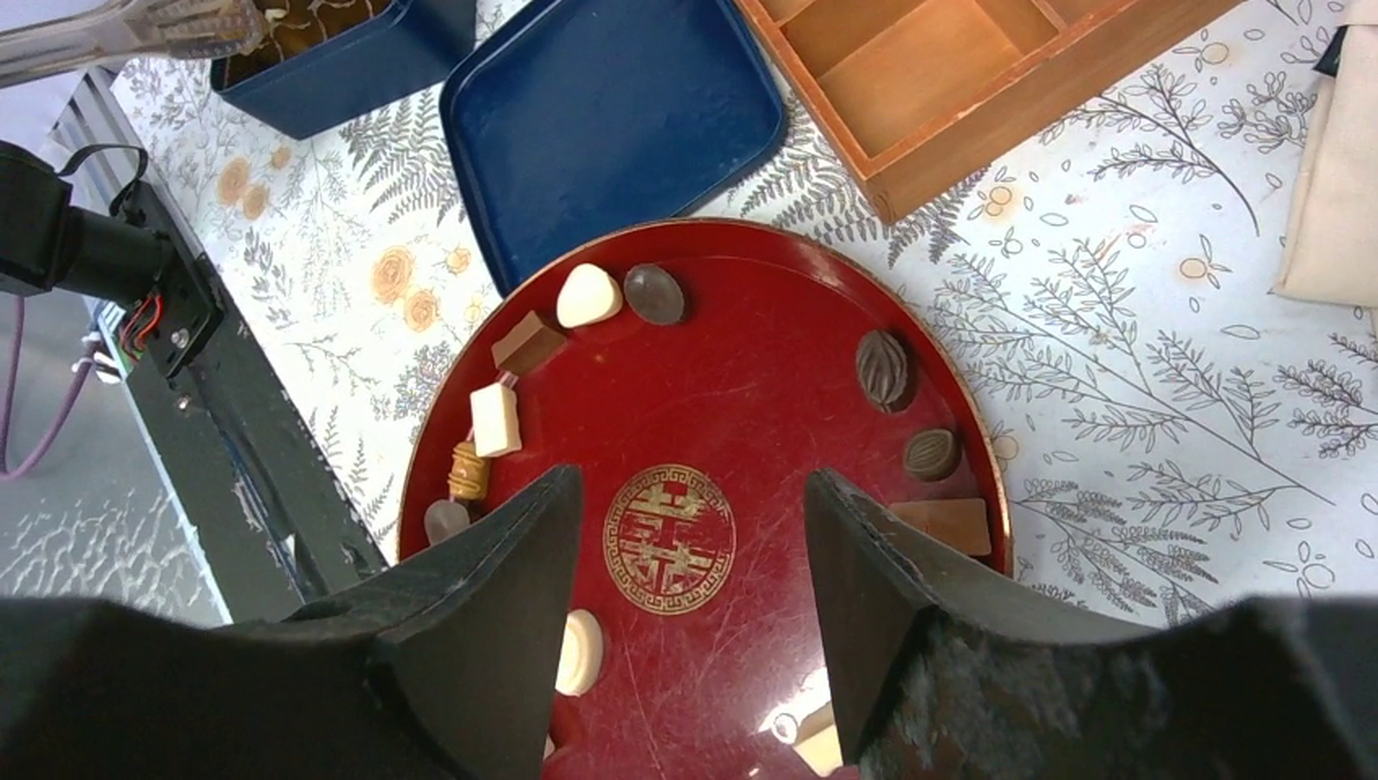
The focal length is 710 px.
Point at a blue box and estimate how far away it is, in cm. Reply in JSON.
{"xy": [394, 56], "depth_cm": 43.9}
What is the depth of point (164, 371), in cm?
53.1
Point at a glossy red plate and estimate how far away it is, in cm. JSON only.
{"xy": [696, 410], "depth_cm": 34.0}
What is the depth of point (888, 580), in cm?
8.6
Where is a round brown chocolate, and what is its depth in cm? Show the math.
Location: (883, 358)
Edges: (883, 332), (883, 410)
Size in pixels = 410 - 332 = 78 px
Real size ≈ 3.2 cm
Distance = focal length · real size / size in pixels = 710 · 3.2 / 78 = 29.1 cm
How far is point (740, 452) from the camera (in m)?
0.33
